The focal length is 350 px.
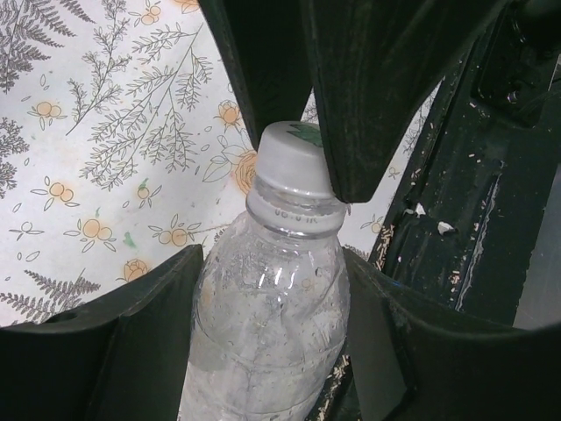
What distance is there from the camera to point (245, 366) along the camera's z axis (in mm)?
111

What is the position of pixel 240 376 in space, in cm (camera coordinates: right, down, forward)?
(-1.1, 5.4, 11.3)

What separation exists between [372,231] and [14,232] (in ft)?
0.859

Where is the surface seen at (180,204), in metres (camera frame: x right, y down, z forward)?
(-0.069, -0.007, 0.255)

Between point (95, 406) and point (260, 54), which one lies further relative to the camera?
point (260, 54)

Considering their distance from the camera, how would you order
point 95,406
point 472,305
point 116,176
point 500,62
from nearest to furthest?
point 95,406 < point 116,176 < point 472,305 < point 500,62

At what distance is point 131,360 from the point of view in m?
0.077

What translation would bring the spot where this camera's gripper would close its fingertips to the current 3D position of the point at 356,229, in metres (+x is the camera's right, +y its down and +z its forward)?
(0.068, -0.005, 0.129)

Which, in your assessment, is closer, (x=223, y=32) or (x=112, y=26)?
(x=223, y=32)

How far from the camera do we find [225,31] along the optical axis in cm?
8.2

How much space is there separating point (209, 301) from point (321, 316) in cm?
3.8

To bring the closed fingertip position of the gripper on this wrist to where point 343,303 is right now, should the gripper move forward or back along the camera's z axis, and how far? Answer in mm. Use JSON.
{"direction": "back", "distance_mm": 31}

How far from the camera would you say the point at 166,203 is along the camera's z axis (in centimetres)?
25.3

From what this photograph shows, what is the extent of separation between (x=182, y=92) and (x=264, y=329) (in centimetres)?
21.8

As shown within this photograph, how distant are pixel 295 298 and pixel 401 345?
0.038 meters

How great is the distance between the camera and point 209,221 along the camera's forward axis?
257 millimetres

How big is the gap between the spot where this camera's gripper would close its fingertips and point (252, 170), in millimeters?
132

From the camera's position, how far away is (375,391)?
9.6cm

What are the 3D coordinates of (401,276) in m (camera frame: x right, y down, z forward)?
(0.106, 0.052, 0.284)

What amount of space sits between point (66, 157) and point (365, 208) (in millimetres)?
230

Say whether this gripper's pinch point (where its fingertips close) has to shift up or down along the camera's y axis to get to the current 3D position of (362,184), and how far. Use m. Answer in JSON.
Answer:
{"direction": "up", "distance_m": 0.026}

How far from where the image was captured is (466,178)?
30.9cm

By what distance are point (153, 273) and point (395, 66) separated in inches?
3.51

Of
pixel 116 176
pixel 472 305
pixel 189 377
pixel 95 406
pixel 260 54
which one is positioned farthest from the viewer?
pixel 472 305

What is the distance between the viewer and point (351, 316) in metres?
0.125

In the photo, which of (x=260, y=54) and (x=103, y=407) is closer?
(x=103, y=407)

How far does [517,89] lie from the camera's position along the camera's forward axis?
32.5cm
